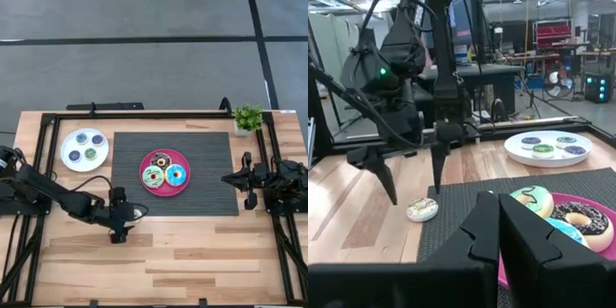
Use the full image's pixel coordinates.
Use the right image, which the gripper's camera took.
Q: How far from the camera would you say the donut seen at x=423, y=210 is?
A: Approx. 426 millimetres.
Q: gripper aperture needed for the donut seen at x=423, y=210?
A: Approx. 50 millimetres.
